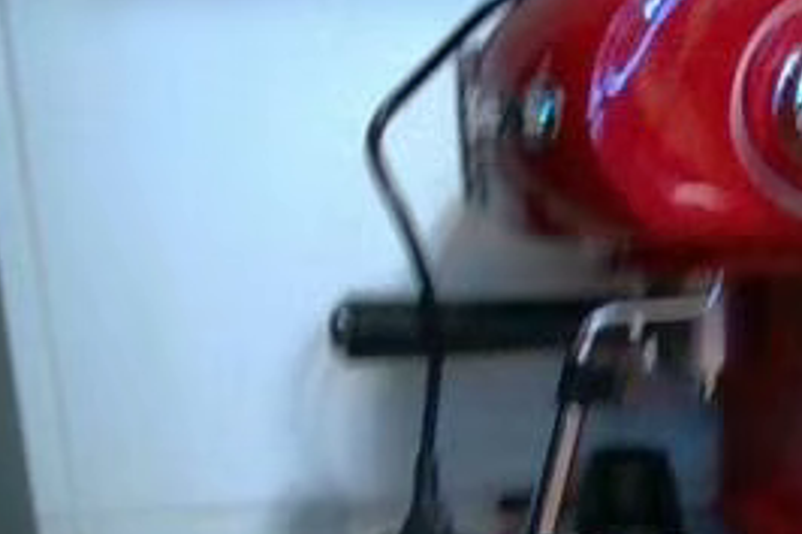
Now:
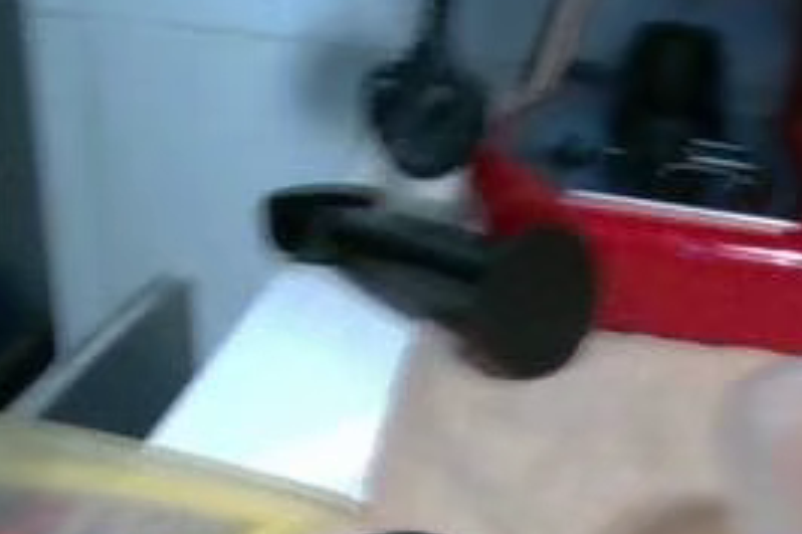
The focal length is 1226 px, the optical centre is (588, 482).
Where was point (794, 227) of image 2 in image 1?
out of view
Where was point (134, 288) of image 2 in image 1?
out of view
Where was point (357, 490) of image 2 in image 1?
out of view
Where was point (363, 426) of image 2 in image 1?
out of view
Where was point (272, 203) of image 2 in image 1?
out of view
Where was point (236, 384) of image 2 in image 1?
out of view
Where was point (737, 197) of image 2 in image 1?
out of view
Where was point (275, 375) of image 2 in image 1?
out of view
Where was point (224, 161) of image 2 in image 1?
out of view
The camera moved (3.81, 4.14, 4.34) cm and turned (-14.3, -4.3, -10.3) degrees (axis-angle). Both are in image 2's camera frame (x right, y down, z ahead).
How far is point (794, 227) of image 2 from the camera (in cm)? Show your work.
Match in image 1: out of view, so can't triangulate
Depth by eye ≈ 40.9 cm
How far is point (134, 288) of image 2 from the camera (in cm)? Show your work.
Match in image 1: out of view, so can't triangulate
Depth by eye ≈ 64.4 cm
